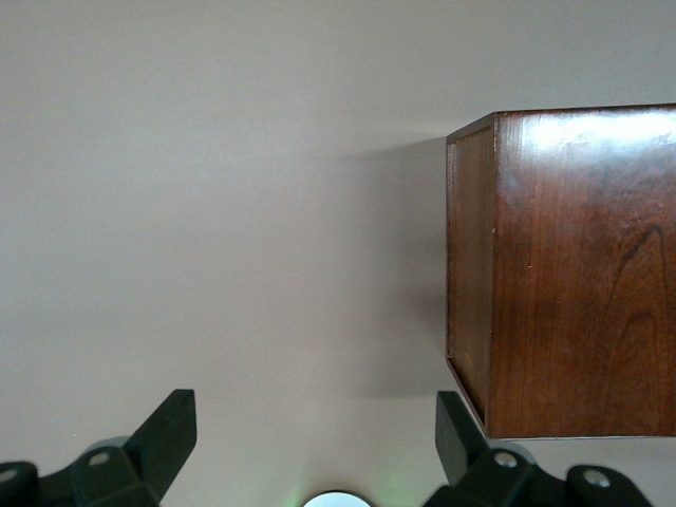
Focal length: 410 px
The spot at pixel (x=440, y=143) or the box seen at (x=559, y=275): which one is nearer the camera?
The box seen at (x=559, y=275)
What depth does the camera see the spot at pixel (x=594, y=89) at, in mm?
Approximately 573 mm
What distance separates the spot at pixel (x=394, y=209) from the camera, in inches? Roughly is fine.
Approximately 24 in
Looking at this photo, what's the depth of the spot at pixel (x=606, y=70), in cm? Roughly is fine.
Approximately 57 cm
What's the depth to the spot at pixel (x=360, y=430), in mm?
Approximately 678 mm
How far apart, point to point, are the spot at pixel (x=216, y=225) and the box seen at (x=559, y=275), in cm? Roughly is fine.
Approximately 47 cm
